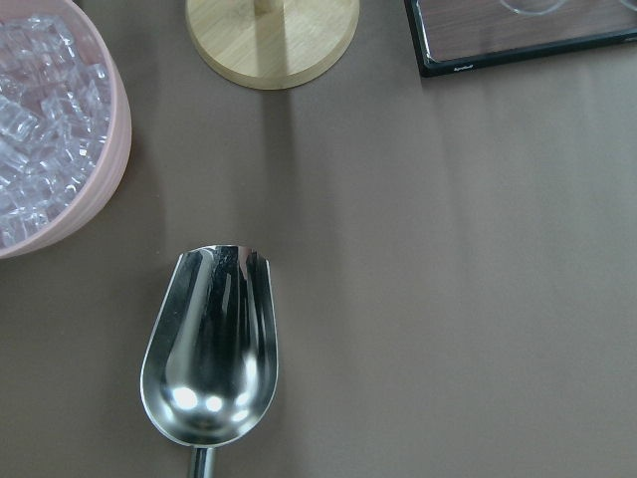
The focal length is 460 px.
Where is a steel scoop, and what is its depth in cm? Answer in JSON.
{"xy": [211, 363], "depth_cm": 33.5}
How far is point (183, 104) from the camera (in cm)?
39.0
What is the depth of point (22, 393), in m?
0.36
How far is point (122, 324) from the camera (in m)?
0.37
